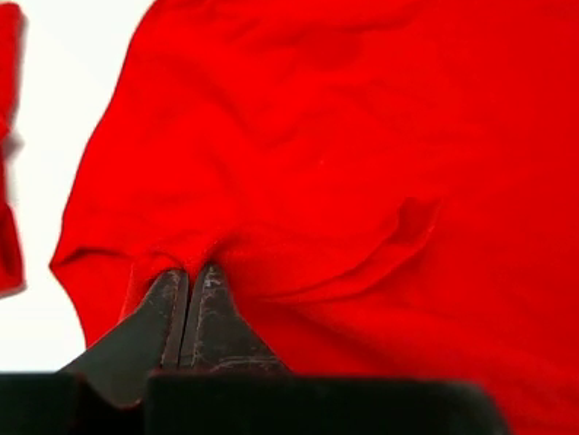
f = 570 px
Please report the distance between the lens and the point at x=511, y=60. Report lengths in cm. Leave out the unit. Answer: 30.0
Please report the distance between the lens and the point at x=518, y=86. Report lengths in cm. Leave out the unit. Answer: 29.7
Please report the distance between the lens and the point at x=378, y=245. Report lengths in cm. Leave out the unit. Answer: 27.2
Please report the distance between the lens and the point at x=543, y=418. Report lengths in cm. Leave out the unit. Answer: 25.2
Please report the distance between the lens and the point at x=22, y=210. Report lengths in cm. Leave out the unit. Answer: 29.4
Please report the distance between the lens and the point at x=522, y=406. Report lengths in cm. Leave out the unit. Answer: 25.2
